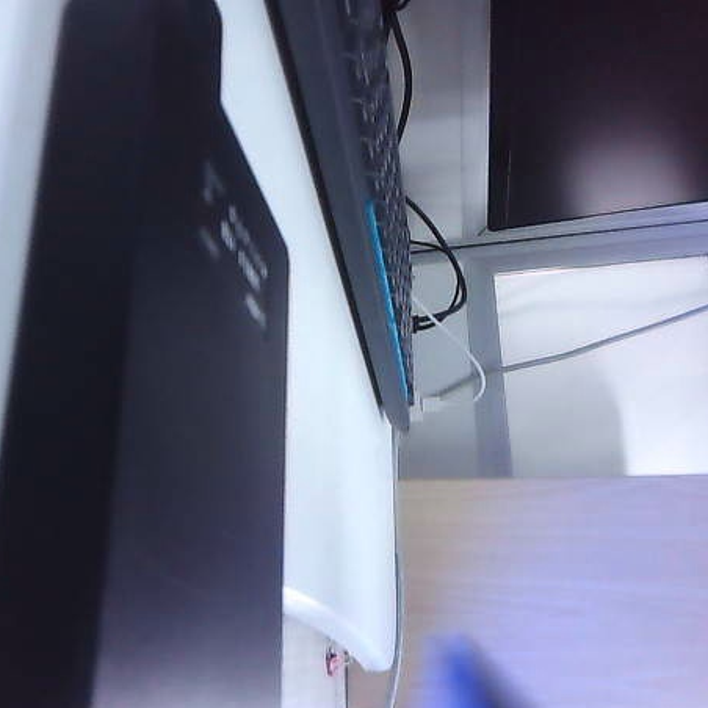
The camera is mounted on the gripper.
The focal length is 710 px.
How far ahead along the tool axis is the keyboard located at x=331, y=39 from the TCP in meters? Round it. -> 0.18 metres
Do I correct left or right to get aligned with the keyboard located at x=331, y=39? -> right
Homework: in the wrist camera image, how far above or below the gripper axis is the keyboard located at x=331, y=39 in meters? Round it. -> up by 0.06 metres
